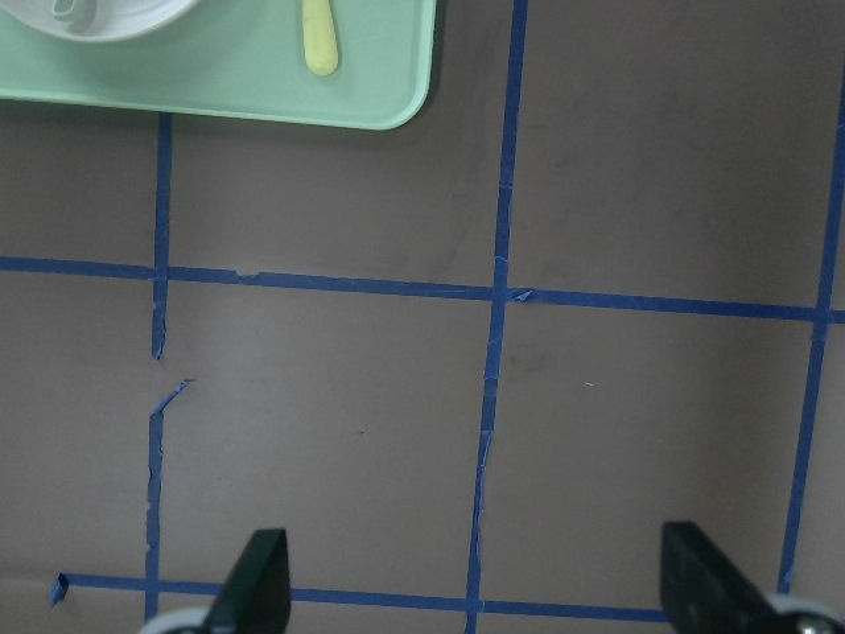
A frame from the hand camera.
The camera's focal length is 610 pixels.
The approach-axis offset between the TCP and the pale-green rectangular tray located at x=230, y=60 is 0.282 m.
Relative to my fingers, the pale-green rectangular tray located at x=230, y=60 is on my left.
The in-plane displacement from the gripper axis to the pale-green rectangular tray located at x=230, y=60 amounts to 0.148 m to the left and 0.207 m up.
